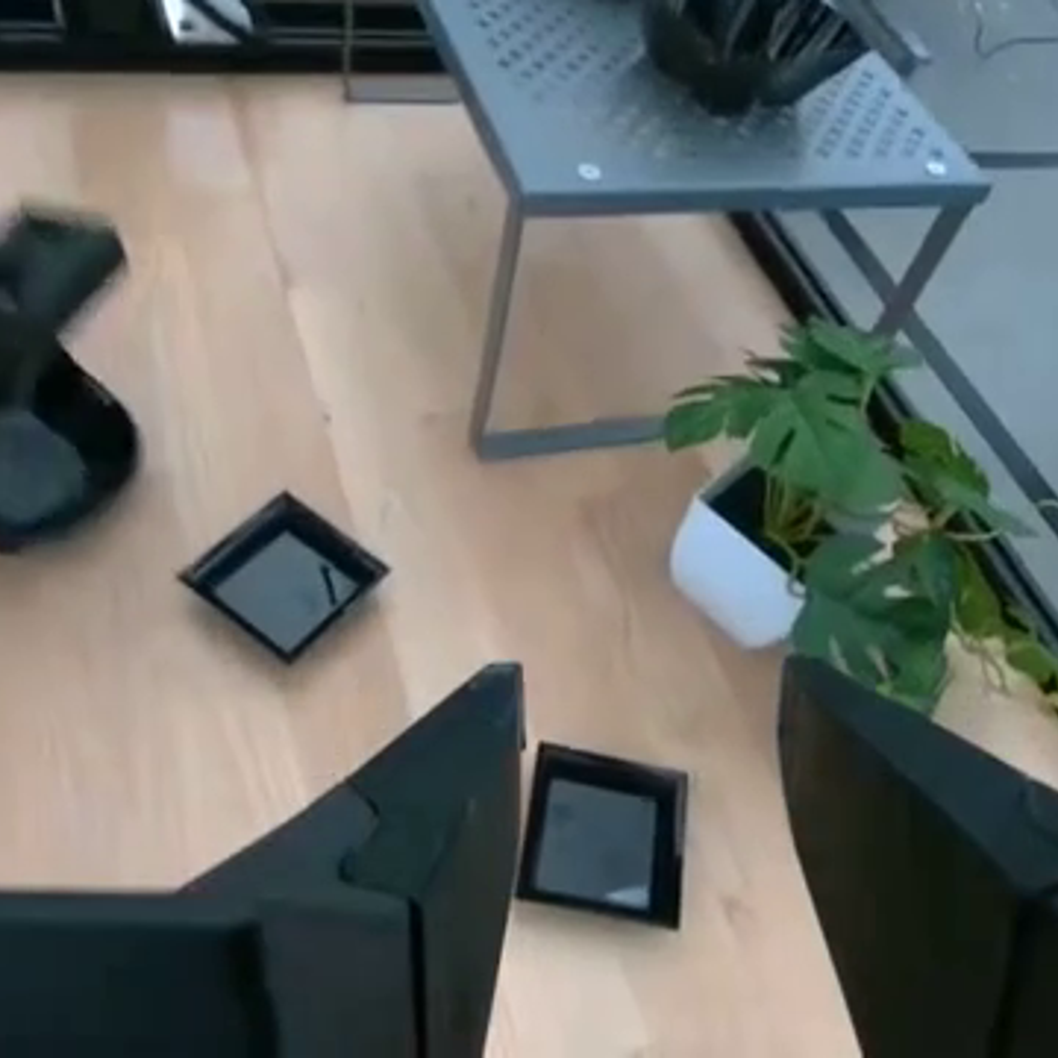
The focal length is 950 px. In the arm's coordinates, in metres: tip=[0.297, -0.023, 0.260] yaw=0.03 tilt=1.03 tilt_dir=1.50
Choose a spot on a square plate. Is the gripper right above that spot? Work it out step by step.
Square plate: at (603, 833)
Where the gripper would land: below the picture
Gap right in the picture ≈ 0.053 m
Gap up in the picture ≈ 0.082 m
Picture right, in the arm's axes = (cos(yaw), sin(yaw)) = (cos(0.03), sin(0.03)) = (1.000, 0.030)
Picture up, in the arm's axes = (-sin(yaw), cos(yaw)) = (-0.030, 1.000)
Move = gap right × picture right + gap up × picture up = 0.053 × (1.000, 0.030) + 0.082 × (-0.030, 1.000) = (0.051, 0.084) m
New position = tip + move = (0.297, -0.023) + (0.051, 0.084) = (0.348, 0.061) m
Distance to move = √(0.051² + 0.084²) = 0.098 m
Lined up (within 0.02 m)? 0.098 ≥ 0.02, so no
